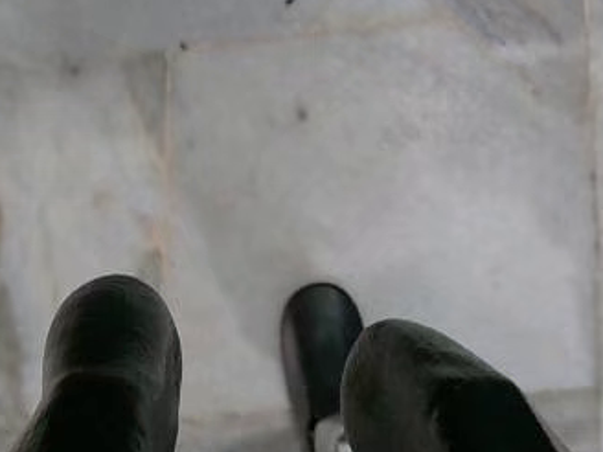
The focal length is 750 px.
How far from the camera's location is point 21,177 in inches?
24.39

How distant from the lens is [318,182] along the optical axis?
0.625 meters

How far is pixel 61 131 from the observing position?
0.621 metres

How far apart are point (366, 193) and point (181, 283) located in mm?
170

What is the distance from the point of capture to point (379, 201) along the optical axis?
0.626 m

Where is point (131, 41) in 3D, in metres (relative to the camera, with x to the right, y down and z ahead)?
(-0.141, -0.152, 0.624)

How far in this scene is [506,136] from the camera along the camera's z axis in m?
0.632

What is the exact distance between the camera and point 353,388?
109 mm

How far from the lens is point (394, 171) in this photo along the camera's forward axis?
627 millimetres

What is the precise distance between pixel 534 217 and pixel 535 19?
0.158m

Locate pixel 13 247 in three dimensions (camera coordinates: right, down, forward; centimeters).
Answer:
(-24.5, 1.8, 61.8)

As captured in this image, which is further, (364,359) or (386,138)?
(386,138)

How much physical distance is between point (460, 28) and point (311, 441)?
35.6 cm

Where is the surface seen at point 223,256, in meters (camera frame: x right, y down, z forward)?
(-0.065, 0.026, 0.621)

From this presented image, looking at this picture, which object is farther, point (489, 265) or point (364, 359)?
point (489, 265)

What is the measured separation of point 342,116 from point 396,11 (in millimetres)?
93

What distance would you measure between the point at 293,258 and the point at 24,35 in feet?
0.958

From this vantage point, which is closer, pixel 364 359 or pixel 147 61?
pixel 364 359

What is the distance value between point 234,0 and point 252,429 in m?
0.353

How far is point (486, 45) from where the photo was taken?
63.4cm

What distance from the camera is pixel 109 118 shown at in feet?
2.041
